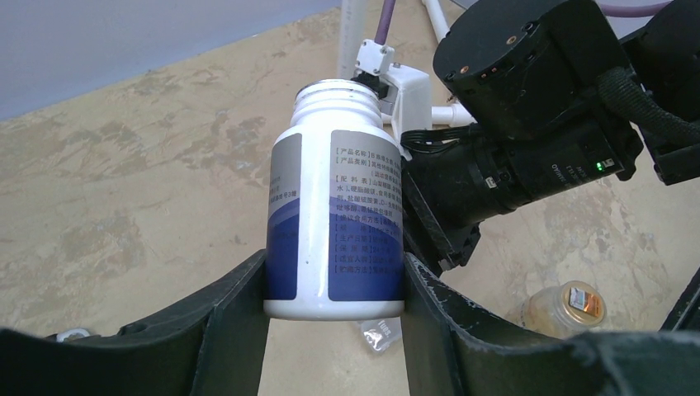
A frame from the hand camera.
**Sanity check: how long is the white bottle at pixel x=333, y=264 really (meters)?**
Somewhere around 0.085 meters.

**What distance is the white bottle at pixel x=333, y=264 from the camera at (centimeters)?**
Roughly 10.9 centimeters from the viewpoint.

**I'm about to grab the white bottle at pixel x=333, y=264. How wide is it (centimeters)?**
Close to 4.6 centimeters.

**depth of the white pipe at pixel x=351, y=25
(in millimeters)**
About 384 millimeters from the camera.

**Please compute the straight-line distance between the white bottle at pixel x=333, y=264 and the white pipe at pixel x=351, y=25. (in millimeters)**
It's about 345 millimeters.

